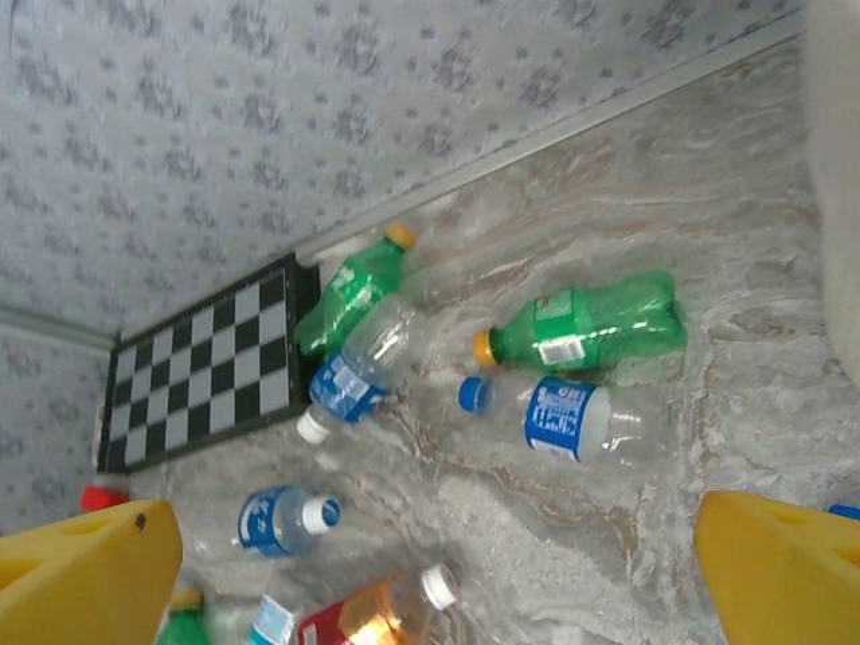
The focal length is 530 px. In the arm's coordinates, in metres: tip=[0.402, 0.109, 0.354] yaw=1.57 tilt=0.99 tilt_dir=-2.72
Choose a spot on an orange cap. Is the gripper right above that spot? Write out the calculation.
Orange cap: pixel (484, 348)
Going straight down, the gripper lands at: (696, 543)
Offset right in the picture ≈ -0.124 m
Offset up in the picture ≈ 0.152 m
Picture right, in the arm's axes = (cos(yaw), sin(yaw)) = (cos(1.57), sin(1.57)) = (0.001, 1.000)
Picture up, in the arm's axes = (-sin(yaw), cos(yaw)) = (-1.000, 0.001)
Move = offset right · picture right + offset up · picture up = -0.124 · (0.001, 1.000) + 0.152 · (-1.000, 0.001) = (-0.152, -0.124) m
Target = tip + move = (0.402, 0.109) + (-0.152, -0.124) = (0.250, -0.015) m
Distance to move = √((-0.152)² + (-0.124)²) = 0.196 m
Lined up (within 0.02 m)? 0.196 ≥ 0.02, so no
